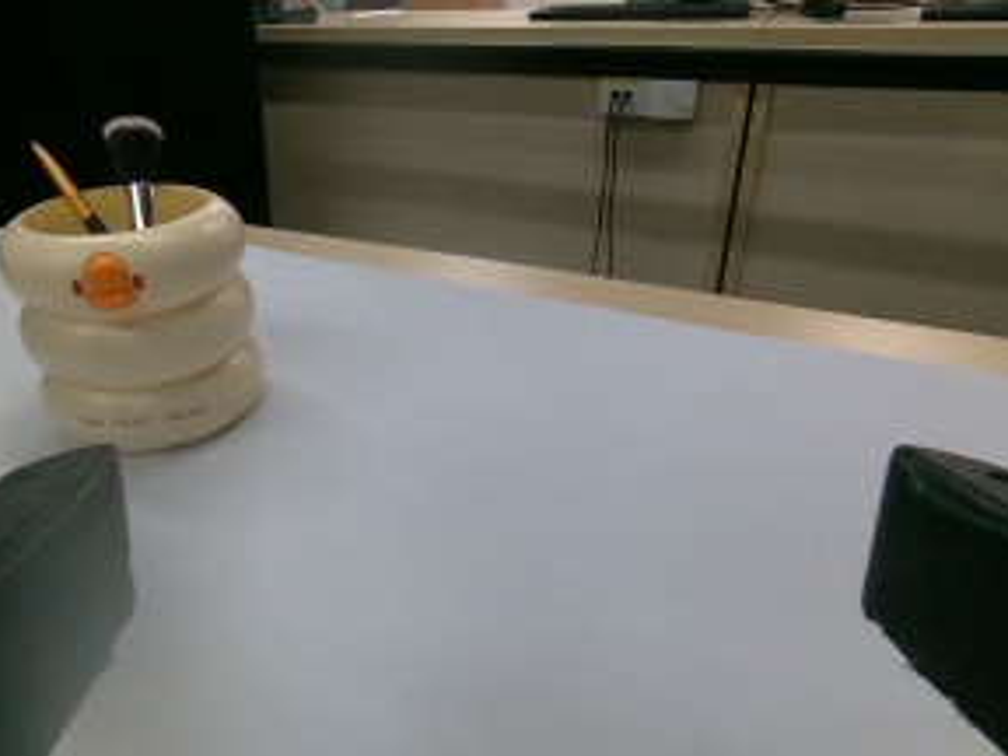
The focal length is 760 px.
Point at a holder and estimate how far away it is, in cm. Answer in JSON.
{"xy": [145, 316], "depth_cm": 30.7}
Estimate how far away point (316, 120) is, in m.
1.738
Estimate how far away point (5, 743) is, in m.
0.065
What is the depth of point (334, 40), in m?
1.280
